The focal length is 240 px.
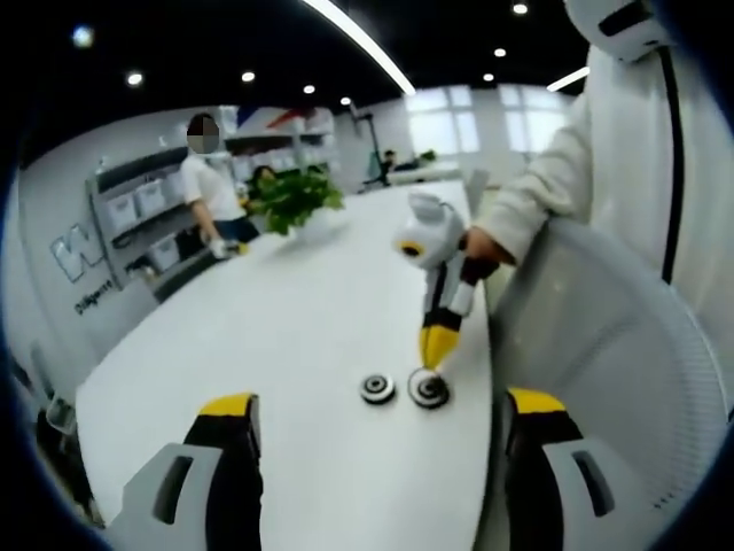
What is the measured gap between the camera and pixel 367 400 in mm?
267

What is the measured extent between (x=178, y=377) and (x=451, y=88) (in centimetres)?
574.6

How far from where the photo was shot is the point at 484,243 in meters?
0.275

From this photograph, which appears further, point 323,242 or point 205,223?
point 205,223

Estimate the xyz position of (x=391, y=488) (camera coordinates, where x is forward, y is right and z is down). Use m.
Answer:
(0.174, 0.015, 0.202)

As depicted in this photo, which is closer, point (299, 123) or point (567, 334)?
point (567, 334)

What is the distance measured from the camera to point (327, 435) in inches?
9.54

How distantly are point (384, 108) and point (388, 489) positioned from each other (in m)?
5.800

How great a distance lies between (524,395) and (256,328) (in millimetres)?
506

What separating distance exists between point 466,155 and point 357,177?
239.1 cm

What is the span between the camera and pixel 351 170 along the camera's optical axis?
4.957 m

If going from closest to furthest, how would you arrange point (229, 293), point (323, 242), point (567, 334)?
point (567, 334)
point (229, 293)
point (323, 242)

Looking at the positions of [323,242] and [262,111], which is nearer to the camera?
[323,242]

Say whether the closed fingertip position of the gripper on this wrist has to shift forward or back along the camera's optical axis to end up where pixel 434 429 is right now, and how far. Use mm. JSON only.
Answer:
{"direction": "forward", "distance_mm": 111}

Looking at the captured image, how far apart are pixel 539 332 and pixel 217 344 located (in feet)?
1.918

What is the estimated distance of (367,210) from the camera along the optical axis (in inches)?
50.21

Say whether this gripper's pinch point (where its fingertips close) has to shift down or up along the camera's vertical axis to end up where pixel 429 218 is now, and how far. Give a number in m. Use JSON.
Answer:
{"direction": "up", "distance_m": 0.129}

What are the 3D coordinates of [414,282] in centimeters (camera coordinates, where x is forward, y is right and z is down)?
(51.1, 8.2, 0.3)

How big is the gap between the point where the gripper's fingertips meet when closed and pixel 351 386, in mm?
212

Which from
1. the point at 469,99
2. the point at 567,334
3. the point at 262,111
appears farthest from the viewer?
the point at 469,99

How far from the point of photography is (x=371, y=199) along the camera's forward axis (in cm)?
159.5

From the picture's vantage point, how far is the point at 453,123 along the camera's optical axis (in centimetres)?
408.2

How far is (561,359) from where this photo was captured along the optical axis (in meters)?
0.185

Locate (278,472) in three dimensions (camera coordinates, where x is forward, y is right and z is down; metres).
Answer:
(0.198, -0.111, 0.218)

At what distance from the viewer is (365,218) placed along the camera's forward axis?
1.105 m

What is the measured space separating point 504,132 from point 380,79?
9.336 feet

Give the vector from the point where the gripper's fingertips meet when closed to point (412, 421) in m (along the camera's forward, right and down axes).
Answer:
(0.126, 0.038, 0.100)
